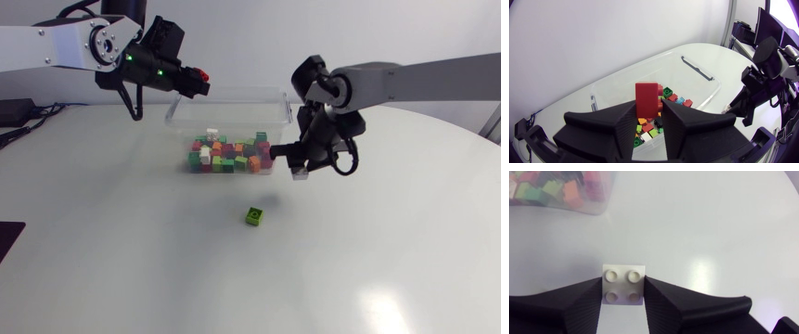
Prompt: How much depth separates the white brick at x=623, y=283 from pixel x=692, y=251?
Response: 5 inches

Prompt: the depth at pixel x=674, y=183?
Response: 9 inches

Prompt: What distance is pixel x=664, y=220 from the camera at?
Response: 9 inches

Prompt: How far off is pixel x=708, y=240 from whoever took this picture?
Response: 9 inches

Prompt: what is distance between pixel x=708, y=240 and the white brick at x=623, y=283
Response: 7 inches

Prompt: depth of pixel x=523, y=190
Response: 5 inches

